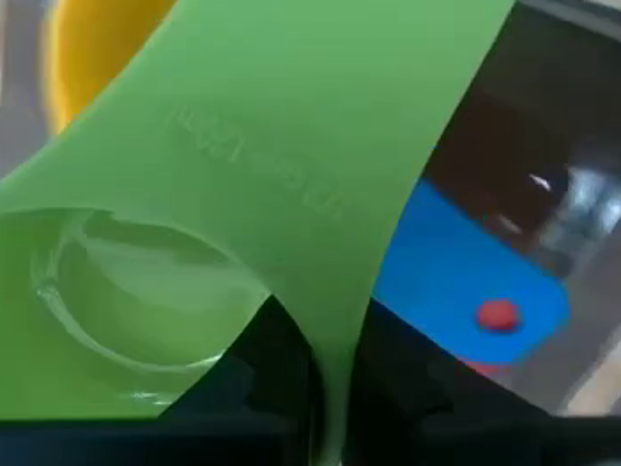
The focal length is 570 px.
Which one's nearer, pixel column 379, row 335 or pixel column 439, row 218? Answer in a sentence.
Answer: That would be pixel column 379, row 335.
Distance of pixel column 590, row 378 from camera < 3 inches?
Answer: No
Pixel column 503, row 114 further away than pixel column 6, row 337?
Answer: Yes
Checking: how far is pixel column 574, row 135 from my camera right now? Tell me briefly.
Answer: 6.2 inches.
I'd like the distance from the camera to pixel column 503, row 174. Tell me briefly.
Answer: About 6.6 inches.
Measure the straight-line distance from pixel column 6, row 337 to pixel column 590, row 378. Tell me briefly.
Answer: Straight line: 6.4 inches.
